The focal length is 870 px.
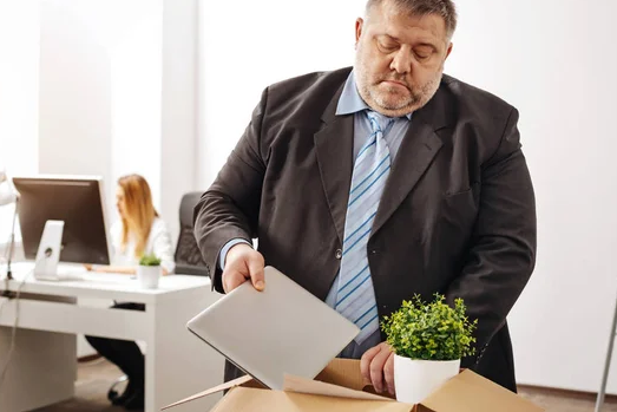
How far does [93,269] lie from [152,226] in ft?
1.41

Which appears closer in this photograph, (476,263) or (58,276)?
(476,263)

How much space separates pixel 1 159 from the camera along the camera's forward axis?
213 inches

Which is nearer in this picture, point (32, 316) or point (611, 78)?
point (32, 316)

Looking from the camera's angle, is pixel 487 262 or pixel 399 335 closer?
pixel 399 335

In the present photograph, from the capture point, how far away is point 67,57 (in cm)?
574

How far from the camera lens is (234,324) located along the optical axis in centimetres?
129

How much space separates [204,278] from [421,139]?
2841mm

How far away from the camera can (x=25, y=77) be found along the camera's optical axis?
5.53 m

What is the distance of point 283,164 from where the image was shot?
1713mm

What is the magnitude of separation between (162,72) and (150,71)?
0.31 ft

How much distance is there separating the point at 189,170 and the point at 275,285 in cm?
486

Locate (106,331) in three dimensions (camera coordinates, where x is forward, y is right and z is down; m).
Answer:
(3.87, -0.90, 0.56)

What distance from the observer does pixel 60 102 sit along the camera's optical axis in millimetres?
5682

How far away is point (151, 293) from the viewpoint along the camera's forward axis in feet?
12.2

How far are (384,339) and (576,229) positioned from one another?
12.0 feet

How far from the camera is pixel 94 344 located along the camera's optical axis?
4662mm

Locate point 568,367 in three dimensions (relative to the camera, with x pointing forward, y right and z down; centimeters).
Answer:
(500, 149, 93)

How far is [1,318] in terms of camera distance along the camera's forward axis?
13.7 feet

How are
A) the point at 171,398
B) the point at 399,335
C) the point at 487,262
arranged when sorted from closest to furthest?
the point at 399,335 < the point at 487,262 < the point at 171,398

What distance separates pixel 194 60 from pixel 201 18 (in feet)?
1.01

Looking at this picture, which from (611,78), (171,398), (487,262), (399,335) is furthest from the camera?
(611,78)

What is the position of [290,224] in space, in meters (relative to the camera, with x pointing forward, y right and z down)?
(1.65, -0.03, 0.04)
